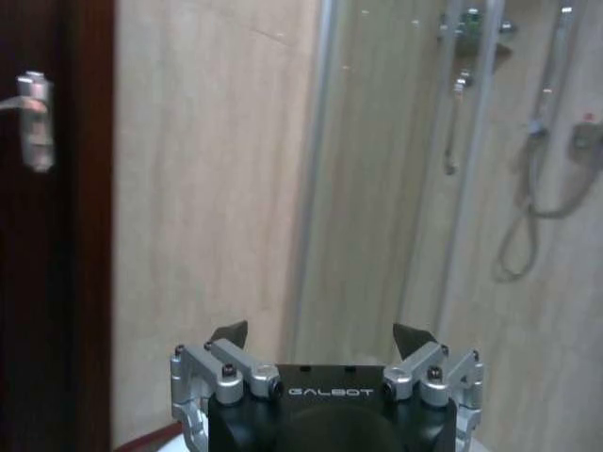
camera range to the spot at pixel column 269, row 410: 13.4 centimeters.
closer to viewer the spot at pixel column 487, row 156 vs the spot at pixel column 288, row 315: The spot at pixel column 288, row 315.
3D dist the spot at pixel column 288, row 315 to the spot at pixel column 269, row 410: 88.1 centimeters.
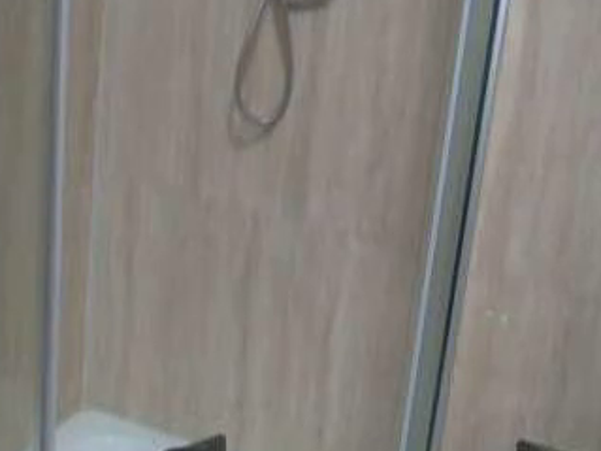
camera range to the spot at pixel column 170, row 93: 142.1 centimeters.
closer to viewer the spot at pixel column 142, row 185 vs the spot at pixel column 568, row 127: The spot at pixel column 568, row 127.
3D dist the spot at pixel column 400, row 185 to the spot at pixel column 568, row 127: 35.4 centimeters.
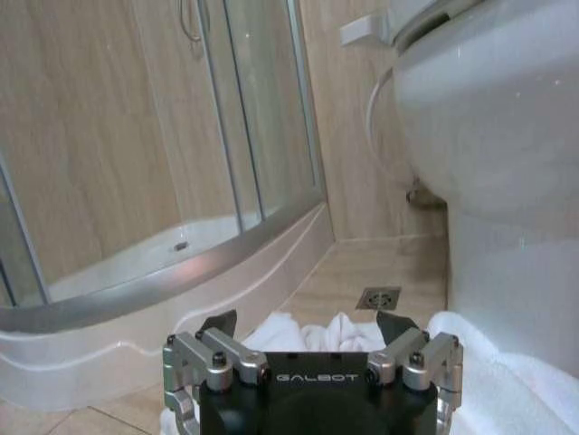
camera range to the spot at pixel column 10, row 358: 80.0 centimeters.
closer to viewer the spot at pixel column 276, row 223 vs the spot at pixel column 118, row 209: The spot at pixel column 276, row 223.
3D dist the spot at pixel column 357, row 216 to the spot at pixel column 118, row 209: 107.5 centimeters.
